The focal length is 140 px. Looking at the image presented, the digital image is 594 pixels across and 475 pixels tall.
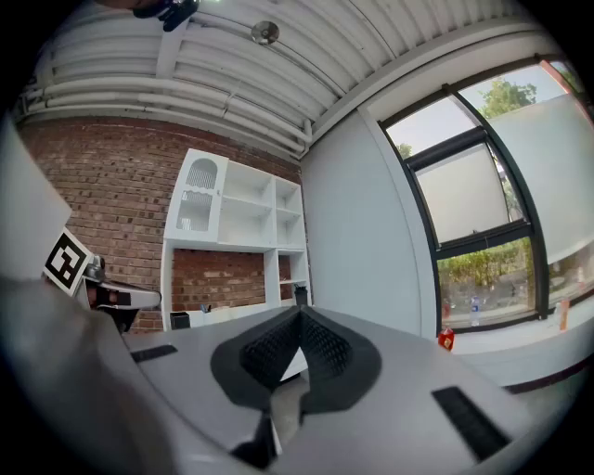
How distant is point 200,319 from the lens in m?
0.763

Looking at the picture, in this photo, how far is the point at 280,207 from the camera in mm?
1435

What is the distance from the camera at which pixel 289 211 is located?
118.5 centimetres

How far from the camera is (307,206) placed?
1.719 metres

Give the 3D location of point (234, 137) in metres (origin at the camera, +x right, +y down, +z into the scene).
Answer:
(-0.747, -1.136, 1.319)

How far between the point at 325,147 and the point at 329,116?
1.297 ft

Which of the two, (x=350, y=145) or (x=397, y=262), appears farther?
(x=350, y=145)

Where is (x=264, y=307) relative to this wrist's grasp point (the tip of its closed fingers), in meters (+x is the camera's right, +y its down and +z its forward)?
(-0.284, 0.519, 0.945)

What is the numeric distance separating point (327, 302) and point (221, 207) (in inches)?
51.11

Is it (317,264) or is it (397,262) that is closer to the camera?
(397,262)

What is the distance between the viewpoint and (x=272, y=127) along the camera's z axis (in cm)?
131.4

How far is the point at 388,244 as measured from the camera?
939 mm

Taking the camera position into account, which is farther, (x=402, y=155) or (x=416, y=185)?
(x=402, y=155)

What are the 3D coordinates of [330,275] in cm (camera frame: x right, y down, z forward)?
(30.5, 37.3, 133.7)

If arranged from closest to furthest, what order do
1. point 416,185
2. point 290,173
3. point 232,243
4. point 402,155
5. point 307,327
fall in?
point 307,327 → point 232,243 → point 416,185 → point 402,155 → point 290,173

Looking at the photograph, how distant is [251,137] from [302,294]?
1655 mm

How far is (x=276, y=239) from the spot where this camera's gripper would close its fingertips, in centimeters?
94.2

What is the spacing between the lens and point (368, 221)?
1085 mm

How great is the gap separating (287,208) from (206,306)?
44.97 inches

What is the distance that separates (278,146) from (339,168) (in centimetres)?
77.9

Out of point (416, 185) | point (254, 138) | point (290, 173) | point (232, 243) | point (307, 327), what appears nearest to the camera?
point (307, 327)

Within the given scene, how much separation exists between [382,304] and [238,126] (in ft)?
6.927

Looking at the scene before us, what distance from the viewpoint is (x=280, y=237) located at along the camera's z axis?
134.4 cm

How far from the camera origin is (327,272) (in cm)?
138.1

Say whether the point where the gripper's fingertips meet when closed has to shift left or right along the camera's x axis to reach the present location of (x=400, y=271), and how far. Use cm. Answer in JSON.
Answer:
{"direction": "right", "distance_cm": 71.0}

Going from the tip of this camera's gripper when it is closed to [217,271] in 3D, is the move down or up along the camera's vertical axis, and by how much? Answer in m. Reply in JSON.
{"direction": "down", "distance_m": 0.210}

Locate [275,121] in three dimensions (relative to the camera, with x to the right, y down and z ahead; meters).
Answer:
(-0.251, -1.176, 1.183)
